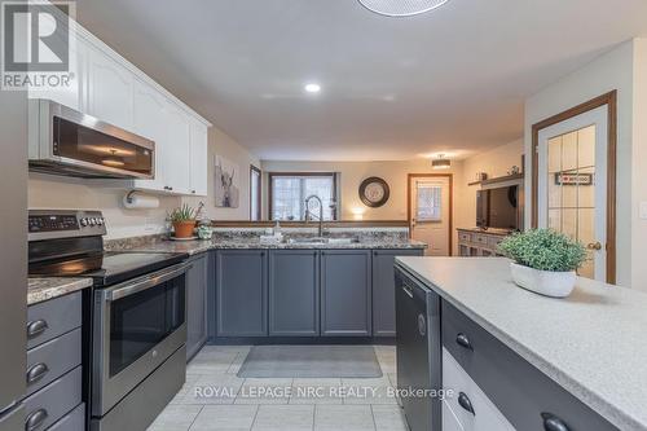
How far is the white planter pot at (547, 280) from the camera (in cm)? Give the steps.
Endpoints: (511, 275), (575, 285)
Real size ≈ 21.5 cm
Apparent size = √((575 - 511)² + (285 - 275)²) = 65 px
Focal length ≈ 350 px
Distance from the camera = focal length × real size / apparent size = 350 × 21.5 / 65 = 115.8 cm
